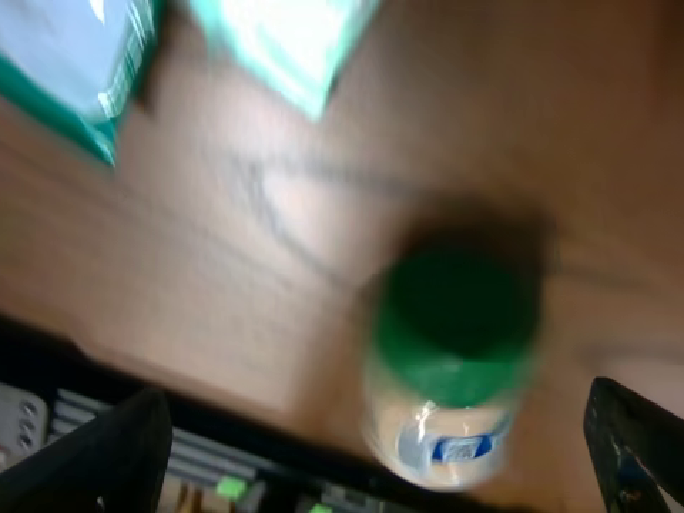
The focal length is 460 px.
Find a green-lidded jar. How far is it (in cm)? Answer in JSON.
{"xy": [449, 368], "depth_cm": 16.9}
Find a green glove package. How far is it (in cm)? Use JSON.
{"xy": [56, 52], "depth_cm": 14.1}
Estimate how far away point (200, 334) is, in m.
0.252
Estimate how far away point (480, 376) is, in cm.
17.0
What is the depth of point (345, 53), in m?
0.161
